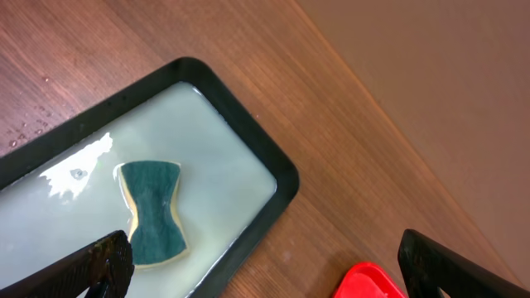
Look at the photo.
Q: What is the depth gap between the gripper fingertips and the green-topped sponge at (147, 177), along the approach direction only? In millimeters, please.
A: 127 mm
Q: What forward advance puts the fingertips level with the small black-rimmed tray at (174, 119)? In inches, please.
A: 8.0 in
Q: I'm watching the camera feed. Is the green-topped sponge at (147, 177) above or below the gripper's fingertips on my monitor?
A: above
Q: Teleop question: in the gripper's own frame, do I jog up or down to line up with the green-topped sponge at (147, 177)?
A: down
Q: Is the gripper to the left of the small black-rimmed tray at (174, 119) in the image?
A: no
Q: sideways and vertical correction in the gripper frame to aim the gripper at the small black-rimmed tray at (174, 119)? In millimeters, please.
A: 98 mm left and 26 mm down
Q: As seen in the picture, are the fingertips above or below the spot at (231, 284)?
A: above
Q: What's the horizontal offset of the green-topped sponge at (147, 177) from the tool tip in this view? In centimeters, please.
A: 10.2 cm left
